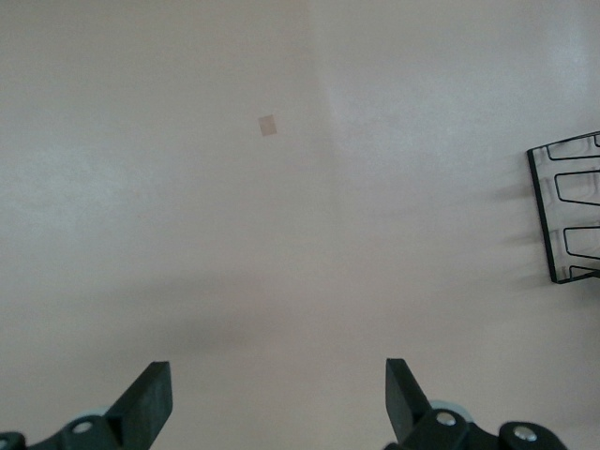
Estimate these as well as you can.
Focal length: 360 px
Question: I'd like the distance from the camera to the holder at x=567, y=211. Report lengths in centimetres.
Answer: 58.5 cm.

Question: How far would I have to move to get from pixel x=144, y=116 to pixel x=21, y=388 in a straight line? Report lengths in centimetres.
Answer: 49.6 cm.

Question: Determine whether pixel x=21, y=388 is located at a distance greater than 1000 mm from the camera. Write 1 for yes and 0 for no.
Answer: 0

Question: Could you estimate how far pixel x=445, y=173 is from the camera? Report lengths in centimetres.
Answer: 57.9 cm.

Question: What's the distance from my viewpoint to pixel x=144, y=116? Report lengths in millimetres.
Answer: 566 mm.

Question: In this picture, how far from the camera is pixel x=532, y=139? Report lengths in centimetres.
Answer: 57.5 cm.

